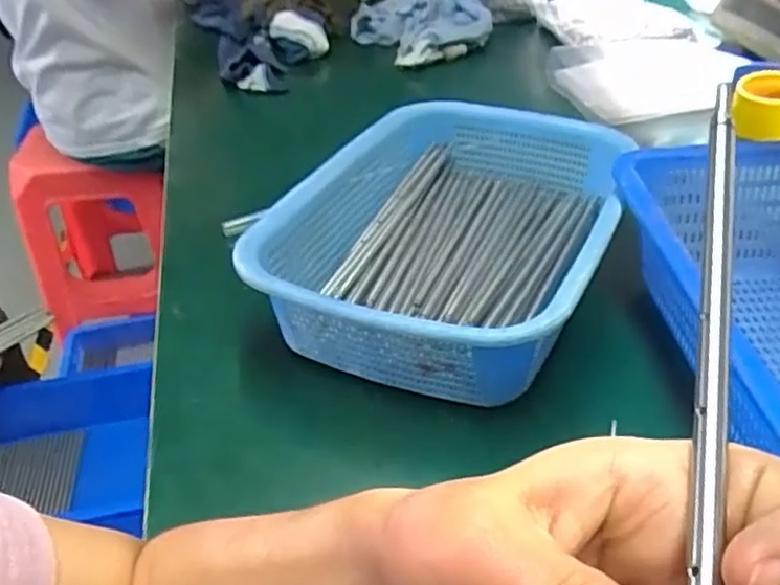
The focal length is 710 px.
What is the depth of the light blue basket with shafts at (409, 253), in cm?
58.5
